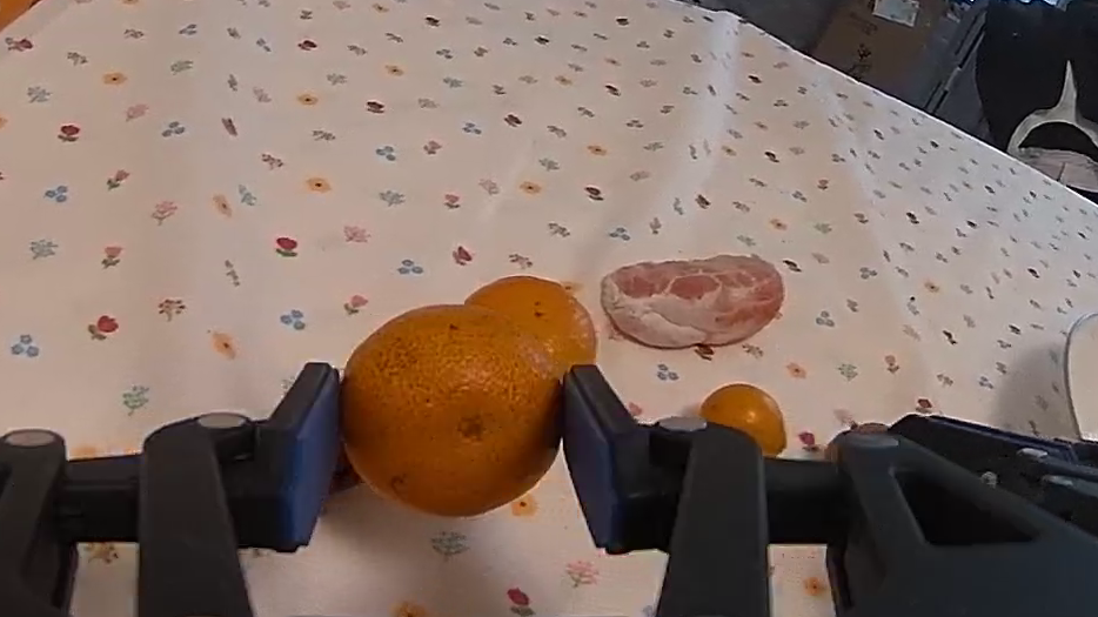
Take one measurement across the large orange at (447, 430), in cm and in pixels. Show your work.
True span ≈ 3.7 cm
Edges: (437, 515), (464, 305)
Apparent span = √((464 − 437)² + (515 − 305)²) = 212 px
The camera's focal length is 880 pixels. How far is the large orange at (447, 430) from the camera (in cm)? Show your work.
Distance from the camera = focal length × true span ÷ apparent span = 880 × 3.7 ÷ 212 = 15.4 cm
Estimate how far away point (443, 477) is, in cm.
14.0
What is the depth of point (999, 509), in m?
0.074
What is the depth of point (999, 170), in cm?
49.9
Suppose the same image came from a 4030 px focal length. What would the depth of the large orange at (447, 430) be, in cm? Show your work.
Distance from the camera = focal length × true span ÷ apparent span = 4030 × 3.7 ÷ 212 = 70.3 cm
